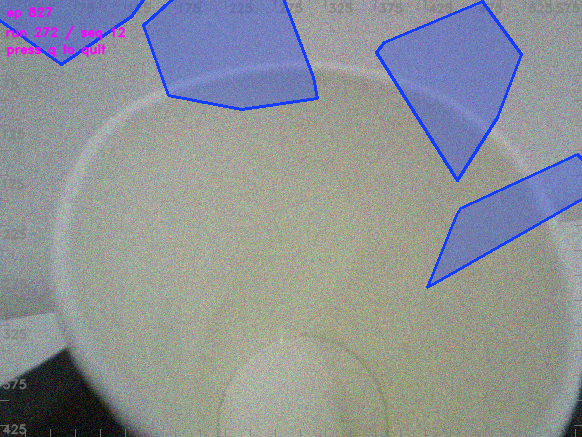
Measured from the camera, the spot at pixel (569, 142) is 0.30 m away.
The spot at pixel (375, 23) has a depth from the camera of 0.22 m.
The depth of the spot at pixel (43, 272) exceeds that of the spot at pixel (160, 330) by 0.13 m.
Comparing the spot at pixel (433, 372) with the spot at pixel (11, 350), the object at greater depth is the spot at pixel (11, 350).
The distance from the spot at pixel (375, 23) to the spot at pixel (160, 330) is 0.18 m.
